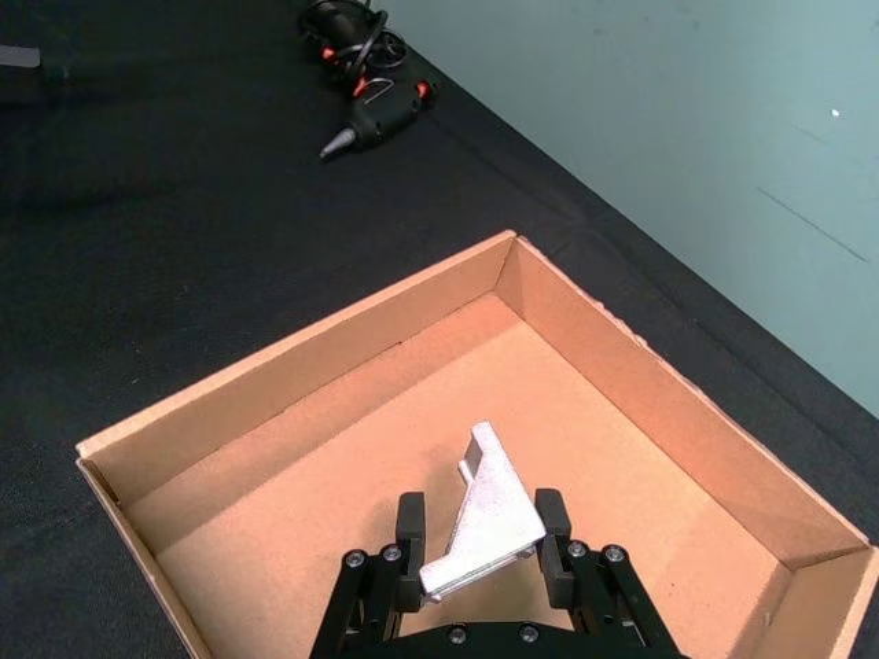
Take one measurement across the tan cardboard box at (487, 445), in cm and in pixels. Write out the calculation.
True size ≈ 24.7 cm
Endpoints: (78, 445), (760, 445)
Size in pixels = 760 - 78 = 682 px
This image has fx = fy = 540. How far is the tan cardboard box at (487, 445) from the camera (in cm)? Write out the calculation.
Distance = focal length · true size / size in pixels = 540 · 24.7 / 682 = 19.6 cm
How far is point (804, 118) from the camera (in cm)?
49.5
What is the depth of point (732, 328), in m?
0.322
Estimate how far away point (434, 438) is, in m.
0.229
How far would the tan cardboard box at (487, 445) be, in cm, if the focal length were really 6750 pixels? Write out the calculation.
Distance = focal length · true size / size in pixels = 6750 · 24.7 / 682 = 244.5 cm
